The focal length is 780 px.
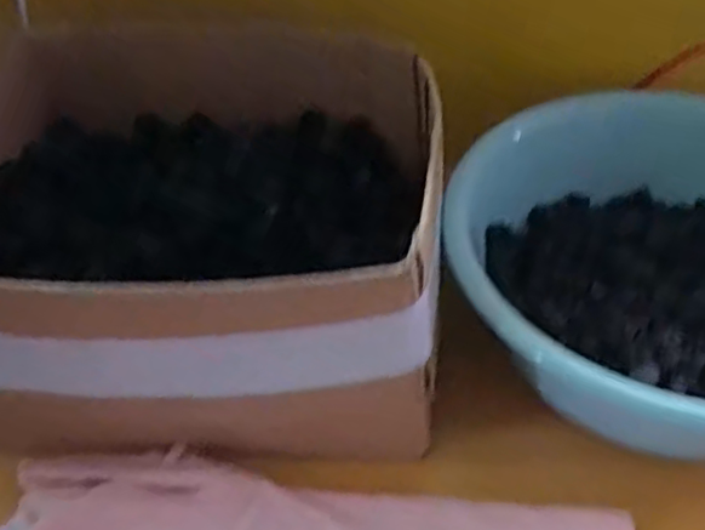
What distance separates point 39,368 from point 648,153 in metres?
0.405

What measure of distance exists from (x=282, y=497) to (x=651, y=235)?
1.000 ft

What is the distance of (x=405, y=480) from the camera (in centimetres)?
45.4

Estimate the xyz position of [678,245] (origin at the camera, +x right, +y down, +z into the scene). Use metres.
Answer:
(0.226, -0.014, 0.520)

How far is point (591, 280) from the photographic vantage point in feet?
1.606

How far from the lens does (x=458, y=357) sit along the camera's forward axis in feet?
1.465

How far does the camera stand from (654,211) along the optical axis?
21.95 inches

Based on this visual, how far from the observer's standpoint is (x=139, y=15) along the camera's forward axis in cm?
58.6

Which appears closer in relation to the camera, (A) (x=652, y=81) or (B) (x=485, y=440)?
(B) (x=485, y=440)

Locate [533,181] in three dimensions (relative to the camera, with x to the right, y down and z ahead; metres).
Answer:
(0.128, -0.058, 0.541)

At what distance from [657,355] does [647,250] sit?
148 mm

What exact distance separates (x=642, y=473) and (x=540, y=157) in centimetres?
22.1

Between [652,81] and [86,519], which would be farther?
[652,81]

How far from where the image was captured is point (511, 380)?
0.447 metres

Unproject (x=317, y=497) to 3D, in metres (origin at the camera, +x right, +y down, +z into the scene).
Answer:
(-0.018, 0.130, 0.434)

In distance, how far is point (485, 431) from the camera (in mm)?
449

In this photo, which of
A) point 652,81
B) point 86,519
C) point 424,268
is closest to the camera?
point 424,268

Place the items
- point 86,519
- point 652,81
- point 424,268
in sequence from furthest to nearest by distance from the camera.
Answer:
point 652,81 → point 86,519 → point 424,268

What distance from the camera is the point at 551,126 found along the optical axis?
51.4 cm

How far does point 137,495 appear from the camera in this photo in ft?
1.434

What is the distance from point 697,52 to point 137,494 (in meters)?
0.495

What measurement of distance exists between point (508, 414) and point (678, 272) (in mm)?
158
